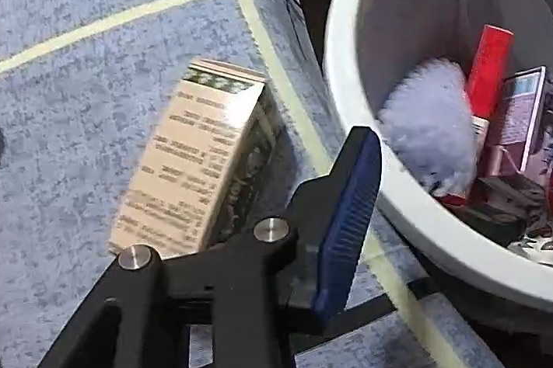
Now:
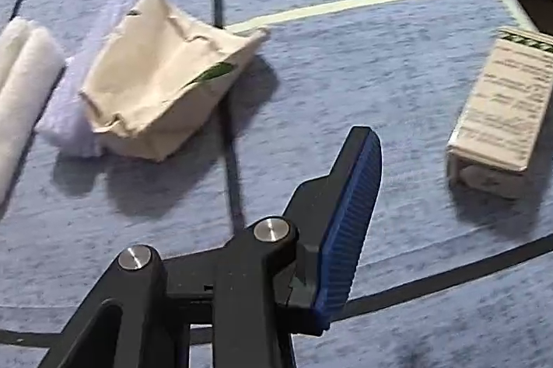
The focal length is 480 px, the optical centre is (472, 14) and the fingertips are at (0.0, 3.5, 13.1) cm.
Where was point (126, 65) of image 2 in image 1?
out of view
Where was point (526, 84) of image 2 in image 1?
[202, 150]
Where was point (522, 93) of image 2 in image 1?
[195, 164]
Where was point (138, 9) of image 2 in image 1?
out of view
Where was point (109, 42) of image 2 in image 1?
out of view
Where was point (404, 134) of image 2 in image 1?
[109, 206]
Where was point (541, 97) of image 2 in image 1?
[219, 169]
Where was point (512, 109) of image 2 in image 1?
[180, 189]
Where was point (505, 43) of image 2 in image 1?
[190, 86]
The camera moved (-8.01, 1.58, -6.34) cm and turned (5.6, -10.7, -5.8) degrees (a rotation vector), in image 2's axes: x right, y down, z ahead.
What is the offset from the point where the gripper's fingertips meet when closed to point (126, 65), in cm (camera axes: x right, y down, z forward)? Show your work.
Match in image 1: out of view, so can't triangulate
Depth by eye: about 16.9 cm
Right of the camera: about -15.1 cm
Down from the camera: about 2.2 cm
From the fingertips = (right, down, depth) - fingertips = (-15.1, 2.2, 16.9) - (0.0, 3.5, 13.1) = (-15.1, -1.3, 3.8) cm
Is that point where the fingertips would close? no
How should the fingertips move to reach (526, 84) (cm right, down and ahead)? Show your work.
Match in image 1: (202, 150)
Lens distortion: too large to triangulate
Depth by eye: about 19.0 cm
Right of the camera = (x - centre x) * depth / focal length = (526 - 472) * 19.0 / 480 = 2.1 cm
Down from the camera = (y - centre y) * depth / focal length = (84 - 14) * 19.0 / 480 = 2.8 cm
From the fingertips = (right, down, depth) - fingertips = (2.1, 2.8, 19.0) - (0.0, 3.5, 13.1) = (2.1, -0.7, 5.9) cm
Is that point where the fingertips would close? no
